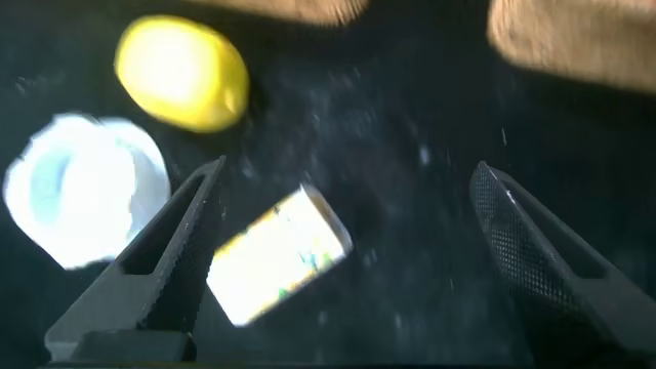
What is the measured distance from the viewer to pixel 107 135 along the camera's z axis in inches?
8.68

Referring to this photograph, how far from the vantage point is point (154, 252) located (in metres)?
0.085

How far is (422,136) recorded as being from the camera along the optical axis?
209 millimetres

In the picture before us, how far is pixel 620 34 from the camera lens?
0.151m

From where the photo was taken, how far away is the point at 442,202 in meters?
0.206

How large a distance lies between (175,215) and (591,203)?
21.7 cm

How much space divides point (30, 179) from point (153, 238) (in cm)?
22.1

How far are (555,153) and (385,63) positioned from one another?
11.5 centimetres

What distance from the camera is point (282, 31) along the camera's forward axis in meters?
0.231

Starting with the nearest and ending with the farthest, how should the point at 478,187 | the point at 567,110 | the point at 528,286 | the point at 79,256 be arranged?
1. the point at 528,286
2. the point at 478,187
3. the point at 567,110
4. the point at 79,256

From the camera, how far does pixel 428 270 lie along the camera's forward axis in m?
0.207

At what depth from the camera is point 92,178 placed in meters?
0.229

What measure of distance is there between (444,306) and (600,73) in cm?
16.0

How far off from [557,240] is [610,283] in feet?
0.050

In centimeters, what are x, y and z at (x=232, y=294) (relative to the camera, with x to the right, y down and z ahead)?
(-5.5, 6.2, 19.3)

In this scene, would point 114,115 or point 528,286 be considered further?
point 114,115

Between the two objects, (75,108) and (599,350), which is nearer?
(599,350)

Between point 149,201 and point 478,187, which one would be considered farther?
point 149,201

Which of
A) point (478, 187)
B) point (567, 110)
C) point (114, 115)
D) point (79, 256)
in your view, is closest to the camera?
point (478, 187)

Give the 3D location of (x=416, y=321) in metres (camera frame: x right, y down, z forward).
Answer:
(0.057, 0.084, 0.208)

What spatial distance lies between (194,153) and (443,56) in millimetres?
182

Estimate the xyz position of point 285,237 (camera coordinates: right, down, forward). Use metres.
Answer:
(-0.023, 0.027, 0.186)

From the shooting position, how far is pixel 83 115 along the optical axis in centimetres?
26.2
